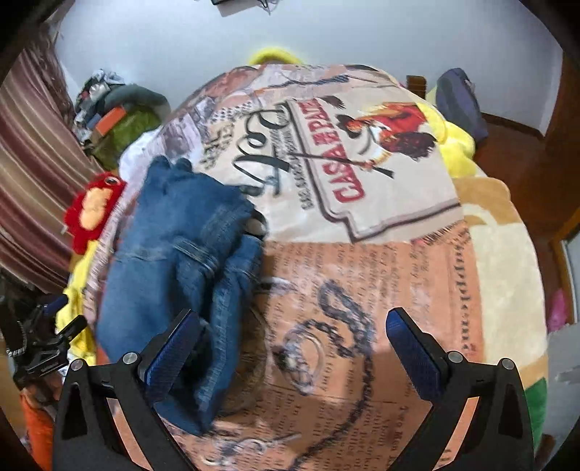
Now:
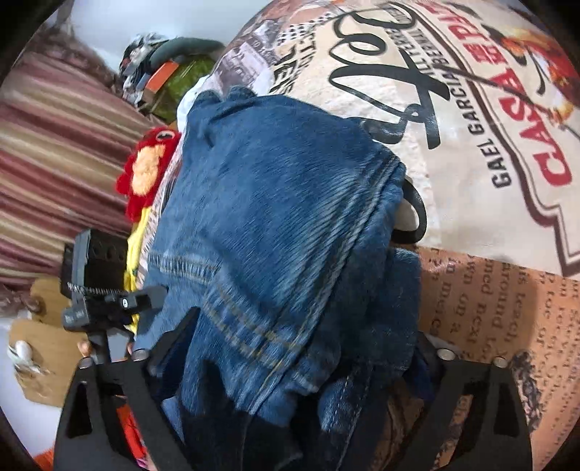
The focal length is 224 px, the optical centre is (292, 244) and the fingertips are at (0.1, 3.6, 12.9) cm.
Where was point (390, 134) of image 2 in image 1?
[255, 192]
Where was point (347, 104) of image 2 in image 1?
[238, 177]
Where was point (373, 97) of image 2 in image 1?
[252, 173]
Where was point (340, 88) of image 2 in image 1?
[237, 168]
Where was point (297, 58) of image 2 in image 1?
[220, 142]
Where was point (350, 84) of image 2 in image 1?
[242, 166]
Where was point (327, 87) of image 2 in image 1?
[230, 167]
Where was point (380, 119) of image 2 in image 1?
[253, 185]
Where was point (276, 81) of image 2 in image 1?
[204, 155]
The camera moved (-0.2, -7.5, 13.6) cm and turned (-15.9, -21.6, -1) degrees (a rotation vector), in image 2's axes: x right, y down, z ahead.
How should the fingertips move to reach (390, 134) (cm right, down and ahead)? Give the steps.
In image 1: (255, 192)
Lens distortion: too large to triangulate
Estimated depth ≈ 11.5 cm
Right of the camera ≈ 6.0 cm
Down from the camera ≈ -6.7 cm
Offset = (right, down, depth) - fingertips = (6.0, -6.7, 11.5) - (0.1, 3.6, 12.9) = (5.9, -10.3, -1.4) cm
Is that point where the fingertips would close? no
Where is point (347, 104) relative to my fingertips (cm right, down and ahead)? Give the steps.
In image 1: (238, 177)
Lens distortion: too large to triangulate
Estimated depth ≈ 12.9 cm
Right of the camera ≈ 3.8 cm
Down from the camera ≈ -9.6 cm
Offset = (right, down, depth) - fingertips = (3.8, -9.6, 12.9) - (0.1, 3.6, 12.9) = (3.7, -13.2, 0.0) cm
Is that point where the fingertips would close? no
